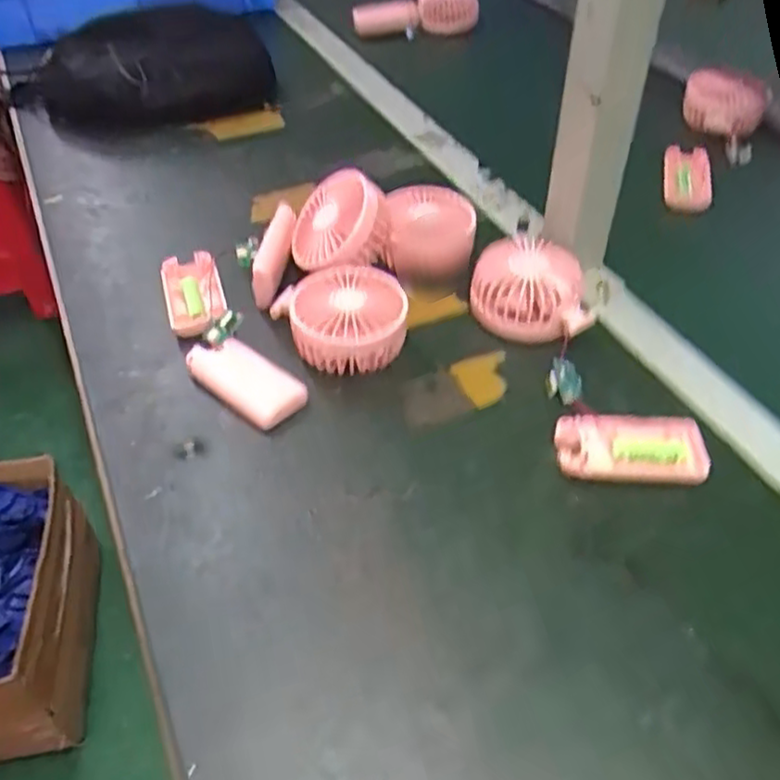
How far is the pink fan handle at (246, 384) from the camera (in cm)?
51.8
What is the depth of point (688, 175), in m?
0.755
